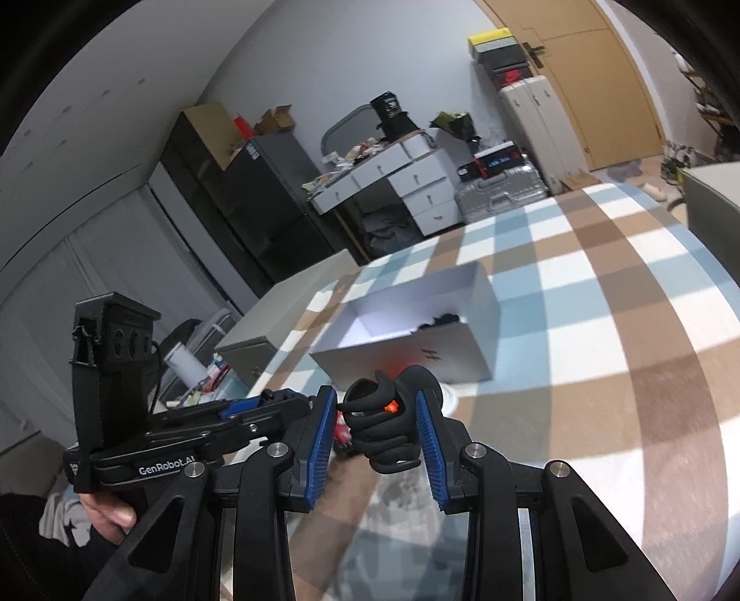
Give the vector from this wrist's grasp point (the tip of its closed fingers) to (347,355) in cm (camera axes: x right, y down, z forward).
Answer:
(-3.1, -0.3, 14.6)

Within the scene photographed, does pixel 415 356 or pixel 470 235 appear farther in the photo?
pixel 470 235

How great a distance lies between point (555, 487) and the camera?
5.6cm

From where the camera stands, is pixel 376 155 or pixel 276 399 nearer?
pixel 276 399

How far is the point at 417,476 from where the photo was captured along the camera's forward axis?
18.7cm

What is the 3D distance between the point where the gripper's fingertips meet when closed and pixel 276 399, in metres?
0.088

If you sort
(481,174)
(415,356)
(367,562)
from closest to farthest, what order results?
(367,562) < (415,356) < (481,174)

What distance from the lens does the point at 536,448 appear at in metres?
0.152

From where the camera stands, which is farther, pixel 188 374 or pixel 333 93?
pixel 333 93

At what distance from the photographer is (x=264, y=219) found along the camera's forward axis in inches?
84.58

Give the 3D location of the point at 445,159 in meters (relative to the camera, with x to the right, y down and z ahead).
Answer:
(0.427, -1.027, 1.572)

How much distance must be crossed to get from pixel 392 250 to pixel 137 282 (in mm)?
2873

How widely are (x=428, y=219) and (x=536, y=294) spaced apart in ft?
5.241

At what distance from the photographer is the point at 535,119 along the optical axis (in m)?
1.025

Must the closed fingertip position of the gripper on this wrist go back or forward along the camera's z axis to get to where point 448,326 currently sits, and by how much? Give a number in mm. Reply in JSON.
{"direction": "forward", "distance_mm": 76}

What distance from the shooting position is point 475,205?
4.310 ft

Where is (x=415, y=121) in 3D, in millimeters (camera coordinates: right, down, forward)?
(264, -1437, 1674)

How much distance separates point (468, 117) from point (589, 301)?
177.4 centimetres

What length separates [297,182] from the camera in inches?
77.09

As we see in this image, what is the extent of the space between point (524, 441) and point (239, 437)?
17.7 centimetres

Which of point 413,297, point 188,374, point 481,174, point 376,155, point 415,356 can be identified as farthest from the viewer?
point 376,155

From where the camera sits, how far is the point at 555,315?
0.754 ft

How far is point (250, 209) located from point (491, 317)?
2.405 meters

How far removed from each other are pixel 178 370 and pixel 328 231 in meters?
1.479

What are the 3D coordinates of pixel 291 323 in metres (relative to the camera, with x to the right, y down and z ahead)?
(-0.191, 0.005, 0.605)

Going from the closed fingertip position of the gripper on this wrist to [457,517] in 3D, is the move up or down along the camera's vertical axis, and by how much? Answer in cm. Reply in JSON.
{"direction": "down", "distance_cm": 8.7}

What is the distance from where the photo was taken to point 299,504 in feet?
0.207
